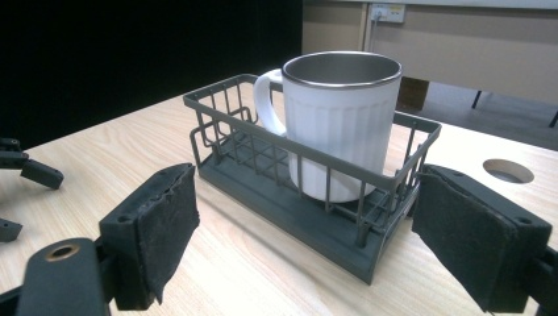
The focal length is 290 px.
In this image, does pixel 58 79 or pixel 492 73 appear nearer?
pixel 58 79

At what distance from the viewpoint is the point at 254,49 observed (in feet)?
4.97

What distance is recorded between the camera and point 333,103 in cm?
17.9

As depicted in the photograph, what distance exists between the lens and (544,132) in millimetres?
1701

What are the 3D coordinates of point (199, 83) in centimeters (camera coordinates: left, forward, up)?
(35.8, 129.4, 33.6)

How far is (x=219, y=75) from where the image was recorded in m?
1.37

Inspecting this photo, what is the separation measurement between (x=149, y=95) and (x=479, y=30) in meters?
1.47

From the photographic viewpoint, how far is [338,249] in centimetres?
23.8

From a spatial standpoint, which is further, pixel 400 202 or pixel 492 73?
pixel 492 73

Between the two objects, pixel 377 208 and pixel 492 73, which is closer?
pixel 377 208

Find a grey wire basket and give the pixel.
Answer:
(224, 109)

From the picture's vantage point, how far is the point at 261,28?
1.49 m

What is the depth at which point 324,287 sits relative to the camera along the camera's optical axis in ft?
0.74

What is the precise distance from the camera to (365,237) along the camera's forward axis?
231mm

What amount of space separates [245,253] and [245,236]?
0.02 metres

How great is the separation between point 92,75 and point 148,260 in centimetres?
108.9

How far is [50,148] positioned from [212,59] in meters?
0.98

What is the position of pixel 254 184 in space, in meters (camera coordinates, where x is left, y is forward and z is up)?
(0.026, 0.306, -0.029)
